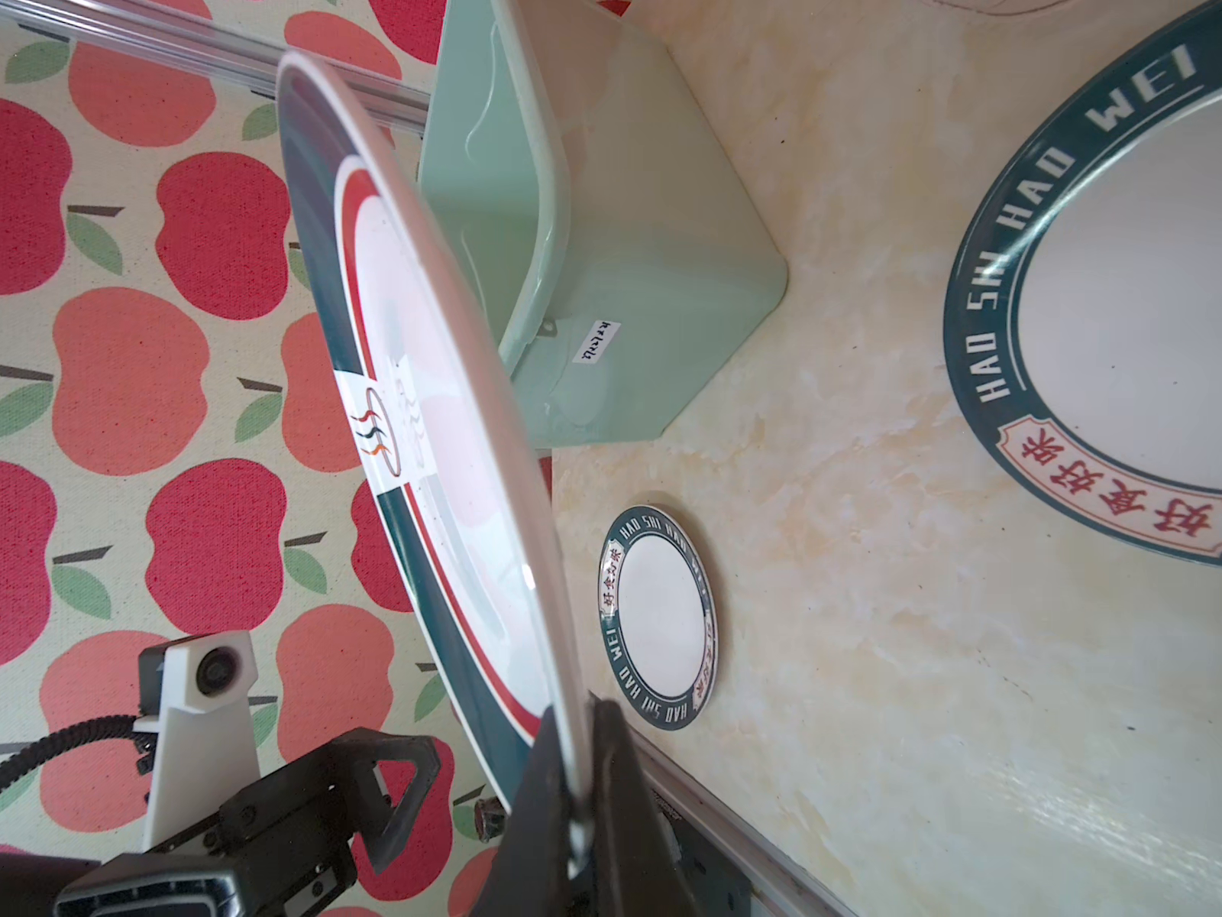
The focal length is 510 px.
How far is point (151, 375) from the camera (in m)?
0.558
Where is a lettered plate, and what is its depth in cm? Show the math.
Location: (1123, 316)
Edge pixels: (1124, 56), (1124, 539)
Apparent span = 539 - 56 = 483 px
Real span ≈ 17.2 cm
Depth = focal length × real span / apparent span = 510 × 17.2 / 483 = 18.2 cm
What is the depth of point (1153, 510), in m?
0.189
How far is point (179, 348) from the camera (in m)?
0.571
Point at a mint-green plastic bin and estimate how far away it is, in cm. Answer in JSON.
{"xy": [579, 183], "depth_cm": 27.0}
